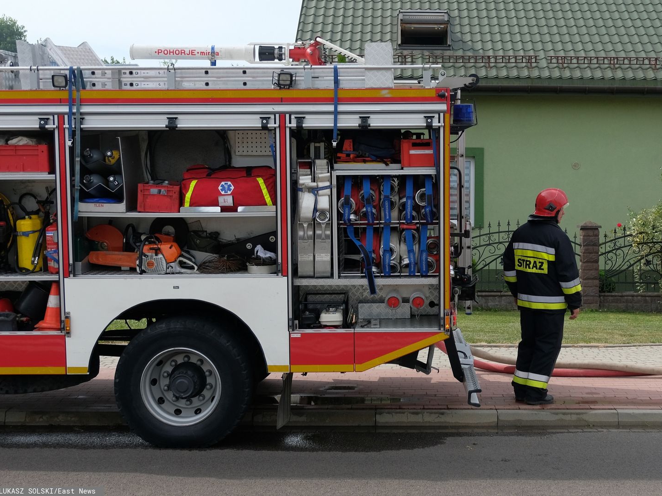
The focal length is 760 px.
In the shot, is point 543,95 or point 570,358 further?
point 543,95

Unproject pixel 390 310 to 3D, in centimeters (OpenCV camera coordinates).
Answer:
(46, 49, 587)

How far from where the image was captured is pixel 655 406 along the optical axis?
6560 millimetres

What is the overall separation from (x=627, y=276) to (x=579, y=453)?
8162 mm

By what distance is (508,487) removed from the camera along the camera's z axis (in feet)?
16.3

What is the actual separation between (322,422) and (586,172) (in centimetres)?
974

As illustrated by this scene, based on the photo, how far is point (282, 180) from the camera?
560 centimetres

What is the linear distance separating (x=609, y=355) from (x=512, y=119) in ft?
21.9

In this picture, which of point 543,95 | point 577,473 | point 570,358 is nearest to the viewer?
point 577,473

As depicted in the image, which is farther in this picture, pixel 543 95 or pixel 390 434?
pixel 543 95

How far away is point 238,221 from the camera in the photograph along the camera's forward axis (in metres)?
6.27

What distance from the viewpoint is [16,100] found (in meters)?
5.52

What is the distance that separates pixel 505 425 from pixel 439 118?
8.69 feet

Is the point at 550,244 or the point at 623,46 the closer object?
the point at 550,244

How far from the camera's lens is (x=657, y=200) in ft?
47.0

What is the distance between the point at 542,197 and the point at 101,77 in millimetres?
3729

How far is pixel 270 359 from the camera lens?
5652mm

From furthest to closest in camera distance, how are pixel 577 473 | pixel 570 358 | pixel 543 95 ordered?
pixel 543 95 → pixel 570 358 → pixel 577 473

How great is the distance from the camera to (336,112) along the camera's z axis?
552 centimetres

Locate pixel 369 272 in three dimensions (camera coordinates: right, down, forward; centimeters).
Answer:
(29, 18, 568)

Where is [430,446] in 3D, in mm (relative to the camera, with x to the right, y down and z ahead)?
(766, 1533, 5840)

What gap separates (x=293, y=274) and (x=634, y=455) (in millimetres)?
2871

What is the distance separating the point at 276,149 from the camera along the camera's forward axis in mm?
5605
